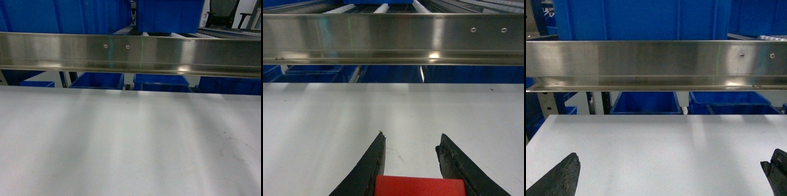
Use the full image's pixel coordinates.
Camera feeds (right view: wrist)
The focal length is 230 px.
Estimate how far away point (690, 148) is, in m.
0.441
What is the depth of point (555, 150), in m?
0.441
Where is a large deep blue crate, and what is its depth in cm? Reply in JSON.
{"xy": [639, 3], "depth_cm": 40.7}
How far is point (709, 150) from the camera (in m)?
0.434
